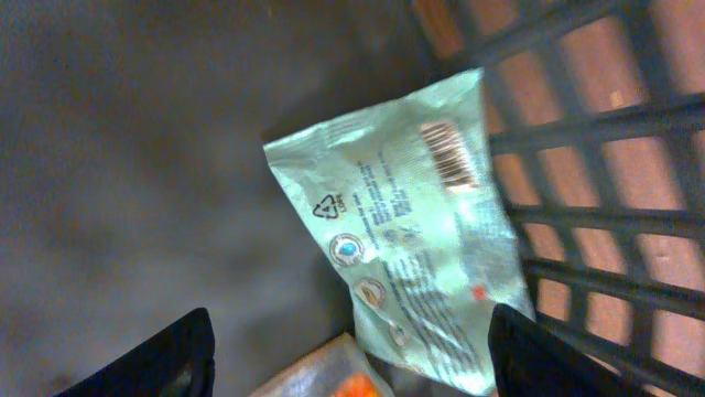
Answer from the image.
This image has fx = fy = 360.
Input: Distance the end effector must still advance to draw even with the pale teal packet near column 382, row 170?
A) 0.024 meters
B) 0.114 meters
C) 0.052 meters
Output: C)
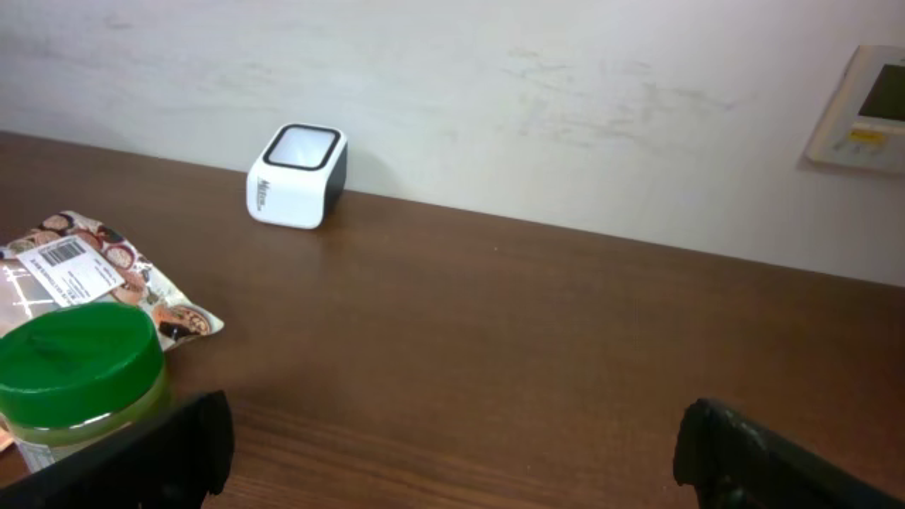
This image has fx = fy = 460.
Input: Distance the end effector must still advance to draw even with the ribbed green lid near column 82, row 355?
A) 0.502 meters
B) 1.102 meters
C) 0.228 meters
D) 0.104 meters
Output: D)
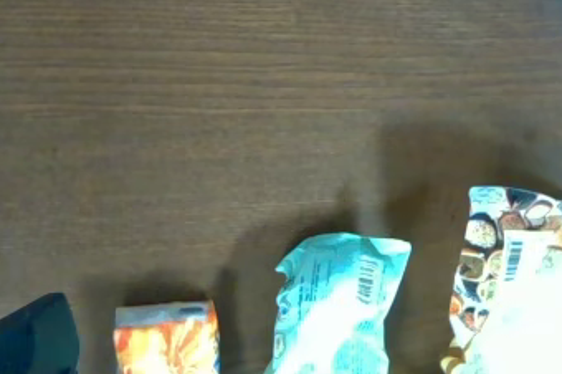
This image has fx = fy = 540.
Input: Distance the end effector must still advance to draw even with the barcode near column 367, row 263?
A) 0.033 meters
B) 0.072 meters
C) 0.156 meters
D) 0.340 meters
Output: C)
